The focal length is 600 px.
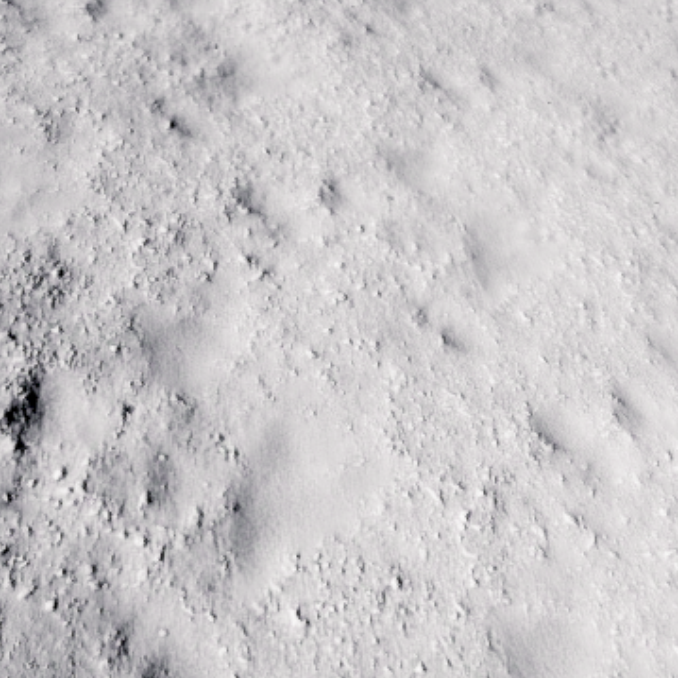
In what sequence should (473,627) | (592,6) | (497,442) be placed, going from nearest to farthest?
(473,627) → (497,442) → (592,6)

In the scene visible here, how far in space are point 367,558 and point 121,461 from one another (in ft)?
7.25

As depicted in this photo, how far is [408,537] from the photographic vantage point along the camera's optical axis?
5.45 meters

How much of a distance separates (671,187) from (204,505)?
8227 mm

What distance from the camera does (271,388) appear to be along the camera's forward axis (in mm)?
5840

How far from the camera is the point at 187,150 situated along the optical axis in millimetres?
7096

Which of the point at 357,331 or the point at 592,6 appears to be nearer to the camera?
the point at 357,331

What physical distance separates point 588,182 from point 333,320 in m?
4.87

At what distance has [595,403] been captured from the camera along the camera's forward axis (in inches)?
264

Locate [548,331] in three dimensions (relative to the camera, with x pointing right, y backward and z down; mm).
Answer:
(2458, -7105, -108)

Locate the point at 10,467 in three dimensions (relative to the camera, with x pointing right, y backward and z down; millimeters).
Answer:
(-2548, -4763, 980)

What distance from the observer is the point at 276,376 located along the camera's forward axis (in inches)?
233

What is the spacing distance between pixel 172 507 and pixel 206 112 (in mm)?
4959

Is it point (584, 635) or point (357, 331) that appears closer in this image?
point (584, 635)

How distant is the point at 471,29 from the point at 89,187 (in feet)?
24.3

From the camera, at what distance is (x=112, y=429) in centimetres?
517

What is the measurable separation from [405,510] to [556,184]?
5.44 metres

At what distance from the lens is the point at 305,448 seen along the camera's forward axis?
5.62 metres

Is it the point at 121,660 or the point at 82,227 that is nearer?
the point at 121,660

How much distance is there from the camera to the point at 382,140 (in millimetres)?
8143

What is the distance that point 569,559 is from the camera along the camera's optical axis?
569 centimetres

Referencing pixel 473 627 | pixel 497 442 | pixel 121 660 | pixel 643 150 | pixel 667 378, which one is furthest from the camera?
pixel 643 150

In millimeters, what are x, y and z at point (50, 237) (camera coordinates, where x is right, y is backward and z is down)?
(-2840, -5874, -1016)
